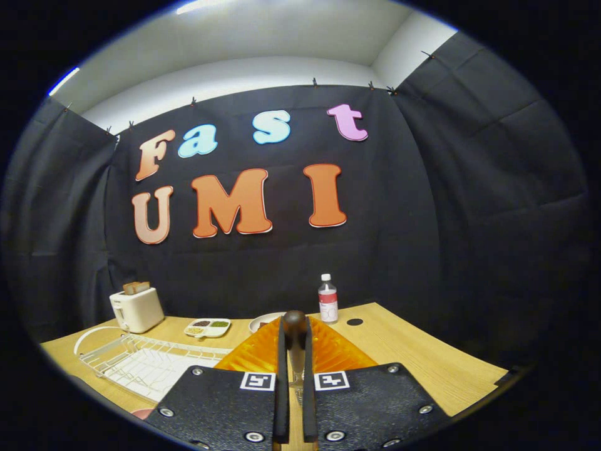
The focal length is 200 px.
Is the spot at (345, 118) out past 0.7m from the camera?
Yes.
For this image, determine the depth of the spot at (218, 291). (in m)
0.772m.
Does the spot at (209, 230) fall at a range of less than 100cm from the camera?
Yes.
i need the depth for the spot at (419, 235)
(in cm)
83.2cm.
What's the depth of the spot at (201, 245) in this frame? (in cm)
79.6cm.
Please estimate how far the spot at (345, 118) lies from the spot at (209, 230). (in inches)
35.9in.
